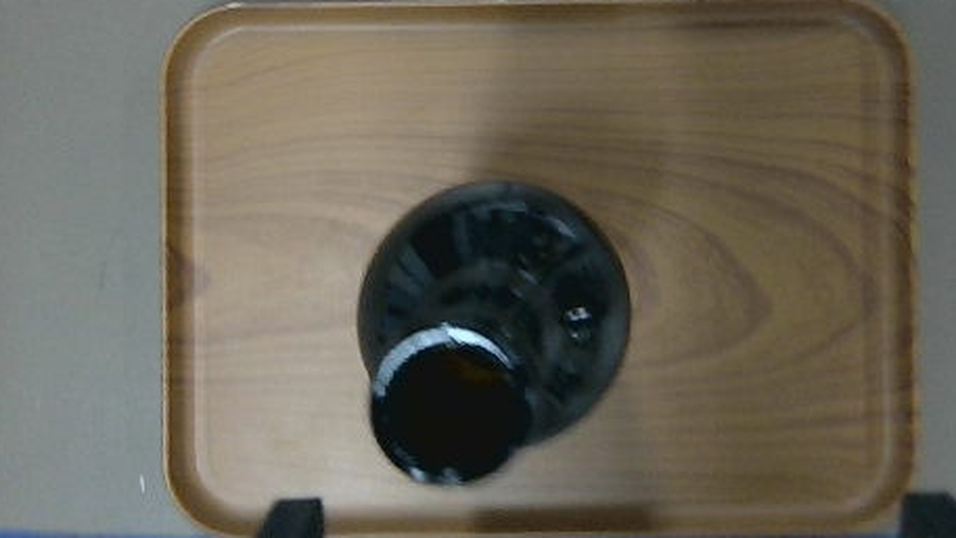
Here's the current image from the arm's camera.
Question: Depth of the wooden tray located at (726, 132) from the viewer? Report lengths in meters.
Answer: 0.407

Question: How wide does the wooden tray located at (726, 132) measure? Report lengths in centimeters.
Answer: 22.2

